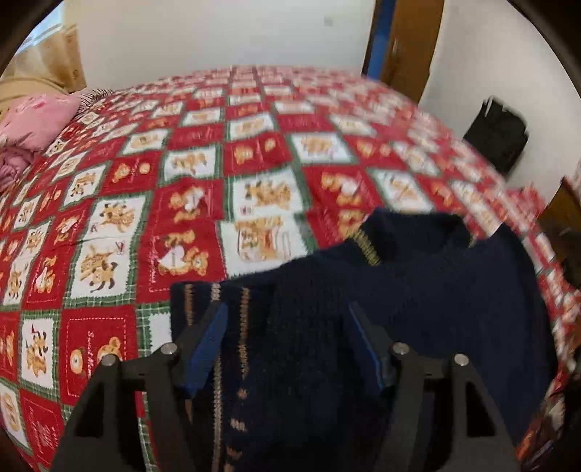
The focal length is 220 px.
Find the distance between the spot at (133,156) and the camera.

It's about 27.6cm away.

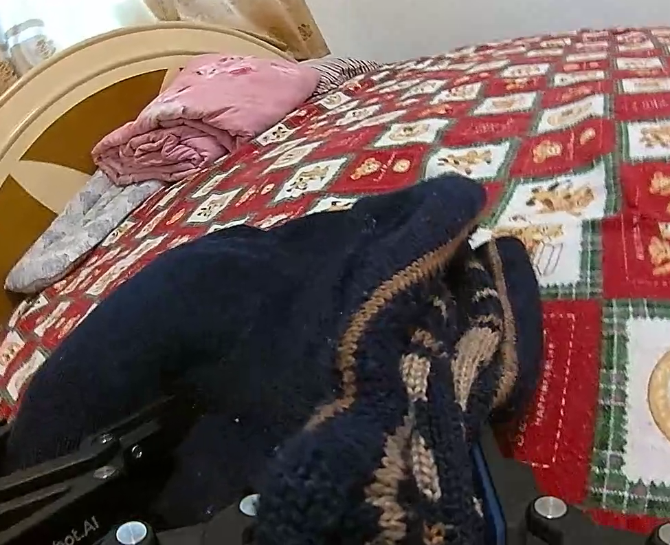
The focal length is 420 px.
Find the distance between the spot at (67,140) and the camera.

It's about 99.4cm away.

